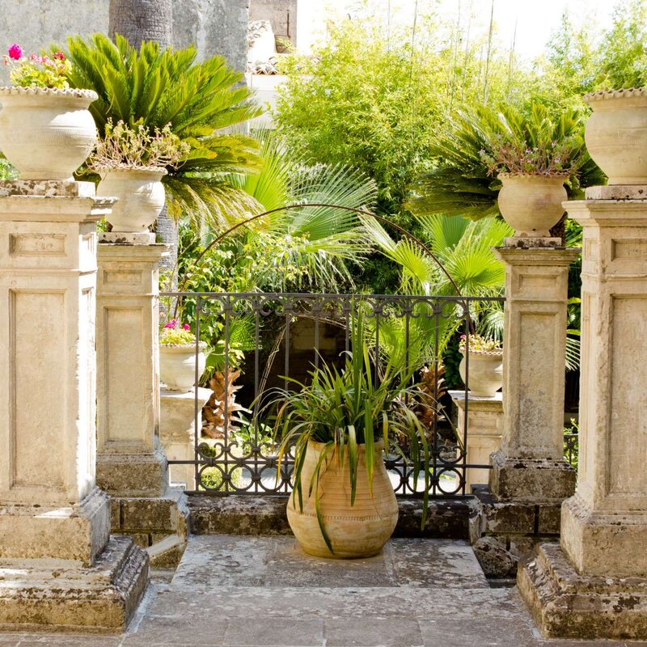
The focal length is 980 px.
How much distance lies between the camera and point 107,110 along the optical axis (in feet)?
22.6

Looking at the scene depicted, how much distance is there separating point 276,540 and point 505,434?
4.47 ft

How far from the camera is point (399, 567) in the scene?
16.0 feet

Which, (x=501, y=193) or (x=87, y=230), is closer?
(x=87, y=230)

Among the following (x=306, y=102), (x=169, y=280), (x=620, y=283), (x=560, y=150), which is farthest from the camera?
(x=306, y=102)

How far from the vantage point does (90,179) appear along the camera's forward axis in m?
7.25

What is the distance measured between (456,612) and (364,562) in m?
0.81

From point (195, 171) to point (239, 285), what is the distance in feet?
13.1

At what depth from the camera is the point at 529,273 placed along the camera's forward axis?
207 inches

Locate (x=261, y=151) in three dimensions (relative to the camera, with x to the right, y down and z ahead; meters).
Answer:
(-0.67, -1.85, 10.59)

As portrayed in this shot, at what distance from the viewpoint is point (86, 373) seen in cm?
396

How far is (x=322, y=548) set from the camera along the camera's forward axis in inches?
192

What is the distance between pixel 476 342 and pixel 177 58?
3030mm

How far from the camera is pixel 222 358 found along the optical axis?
10445 millimetres

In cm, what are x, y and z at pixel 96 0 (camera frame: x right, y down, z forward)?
(-358, -510, 1553)

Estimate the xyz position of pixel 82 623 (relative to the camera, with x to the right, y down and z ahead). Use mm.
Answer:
(-943, 1175, 3855)

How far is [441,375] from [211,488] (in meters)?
6.46

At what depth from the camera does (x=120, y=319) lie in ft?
17.1

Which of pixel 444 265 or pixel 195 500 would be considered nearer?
pixel 195 500

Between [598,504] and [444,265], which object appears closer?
[598,504]

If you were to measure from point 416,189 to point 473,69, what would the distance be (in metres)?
13.3

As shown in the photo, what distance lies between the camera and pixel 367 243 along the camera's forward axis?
13.9m

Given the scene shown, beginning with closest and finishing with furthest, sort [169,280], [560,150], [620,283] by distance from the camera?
[620,283]
[560,150]
[169,280]
